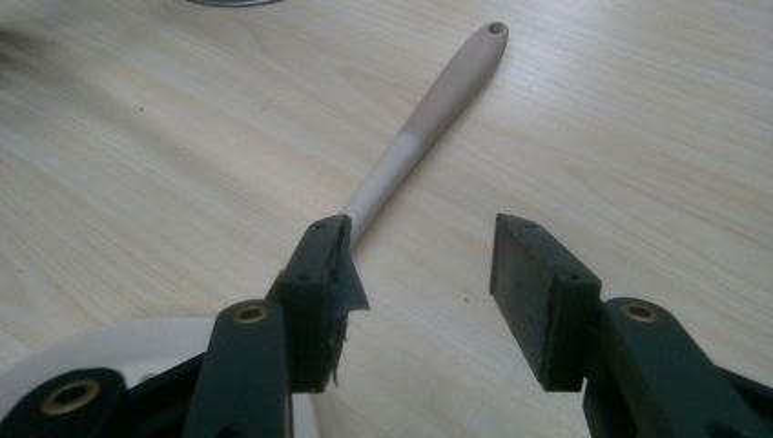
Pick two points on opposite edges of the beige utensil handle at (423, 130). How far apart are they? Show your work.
Actual size ≈ 1.7 cm
Opposite edges: (409, 119), (434, 140)
Size in the image = sqrt((434 - 409)^2 + (140 - 119)^2) = 33 px
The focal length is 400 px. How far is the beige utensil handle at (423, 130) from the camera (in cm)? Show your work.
Distance = focal length * actual size / size in the image = 400 * 1.7 / 33 = 20.6 cm
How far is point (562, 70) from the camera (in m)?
0.245
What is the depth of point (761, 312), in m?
0.170
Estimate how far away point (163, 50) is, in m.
0.250
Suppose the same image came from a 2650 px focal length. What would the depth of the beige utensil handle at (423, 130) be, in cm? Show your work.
Distance = focal length * actual size / size in the image = 2650 * 1.7 / 33 = 136.5 cm
